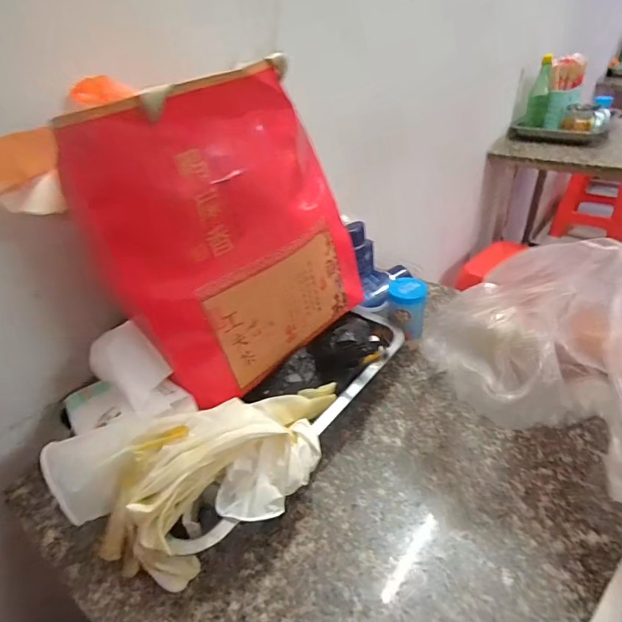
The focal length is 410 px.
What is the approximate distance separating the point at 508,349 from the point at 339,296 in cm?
19.4

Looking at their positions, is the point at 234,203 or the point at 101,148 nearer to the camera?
the point at 101,148

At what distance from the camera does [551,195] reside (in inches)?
85.85

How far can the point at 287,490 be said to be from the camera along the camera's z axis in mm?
343

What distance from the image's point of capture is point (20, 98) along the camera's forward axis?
47.1 cm

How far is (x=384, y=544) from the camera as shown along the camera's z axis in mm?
358

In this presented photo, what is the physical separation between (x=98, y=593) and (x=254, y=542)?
131 mm

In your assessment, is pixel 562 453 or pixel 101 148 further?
pixel 562 453

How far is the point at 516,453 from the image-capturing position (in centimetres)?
42.0

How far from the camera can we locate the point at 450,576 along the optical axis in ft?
1.096

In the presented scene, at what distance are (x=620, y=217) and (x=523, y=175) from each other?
2.970 feet

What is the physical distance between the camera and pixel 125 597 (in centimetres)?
34.1

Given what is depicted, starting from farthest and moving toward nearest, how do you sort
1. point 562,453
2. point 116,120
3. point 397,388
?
point 397,388 > point 562,453 > point 116,120

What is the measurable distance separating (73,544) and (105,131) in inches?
14.23

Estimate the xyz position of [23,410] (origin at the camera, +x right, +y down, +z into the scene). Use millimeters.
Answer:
(-314, 109, 452)

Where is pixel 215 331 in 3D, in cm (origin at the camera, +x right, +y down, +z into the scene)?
(-8.8, 1.9, 38.0)

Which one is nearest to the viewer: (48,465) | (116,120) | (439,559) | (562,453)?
(116,120)

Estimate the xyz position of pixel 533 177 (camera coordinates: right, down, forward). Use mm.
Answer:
(902, -541, 1677)

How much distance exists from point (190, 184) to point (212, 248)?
5.6 centimetres

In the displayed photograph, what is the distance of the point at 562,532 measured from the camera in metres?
0.354

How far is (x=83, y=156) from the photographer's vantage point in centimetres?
28.1

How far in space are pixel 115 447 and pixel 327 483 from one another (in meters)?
0.199

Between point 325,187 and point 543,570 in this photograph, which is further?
point 325,187
